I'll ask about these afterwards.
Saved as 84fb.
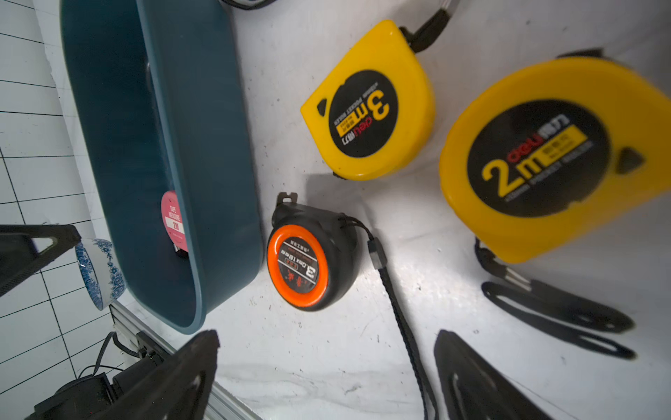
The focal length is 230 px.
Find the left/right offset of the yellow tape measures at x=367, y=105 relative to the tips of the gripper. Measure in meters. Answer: right 0.017
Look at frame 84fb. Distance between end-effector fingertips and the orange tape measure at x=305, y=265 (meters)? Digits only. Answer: 0.043
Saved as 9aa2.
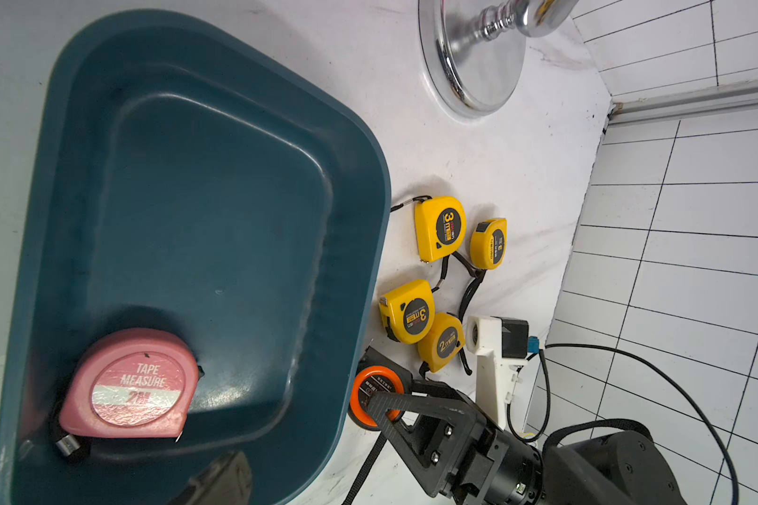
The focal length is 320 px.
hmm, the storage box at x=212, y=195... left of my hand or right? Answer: left
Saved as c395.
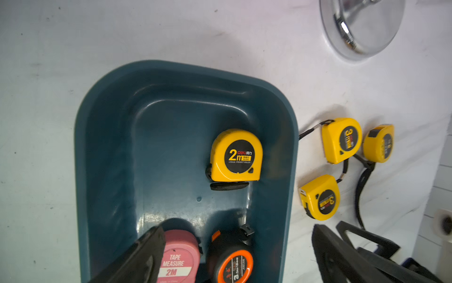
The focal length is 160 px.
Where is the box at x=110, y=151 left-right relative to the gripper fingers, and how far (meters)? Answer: left 0.095
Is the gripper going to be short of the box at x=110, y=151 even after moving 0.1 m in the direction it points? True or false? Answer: false
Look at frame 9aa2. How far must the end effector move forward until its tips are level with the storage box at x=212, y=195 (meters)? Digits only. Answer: 0.144
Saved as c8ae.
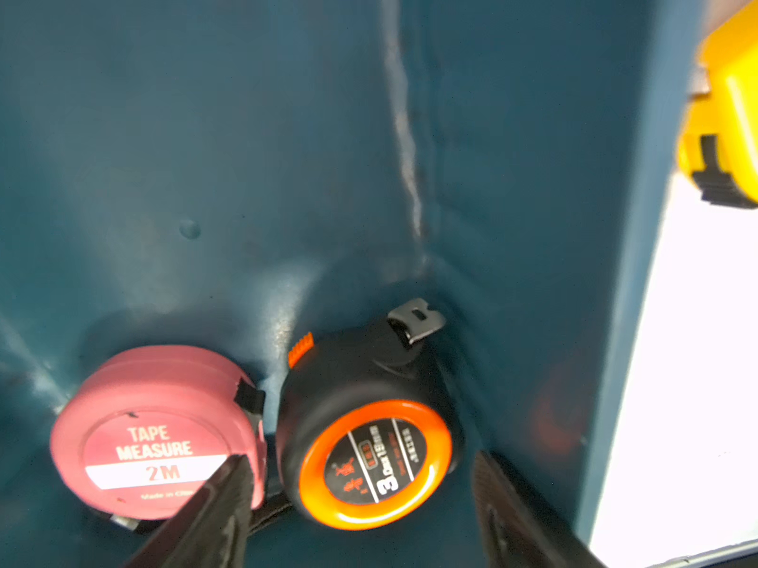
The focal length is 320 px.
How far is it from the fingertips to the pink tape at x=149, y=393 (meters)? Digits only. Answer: 0.061
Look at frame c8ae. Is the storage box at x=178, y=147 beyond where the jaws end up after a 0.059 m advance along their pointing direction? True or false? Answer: false
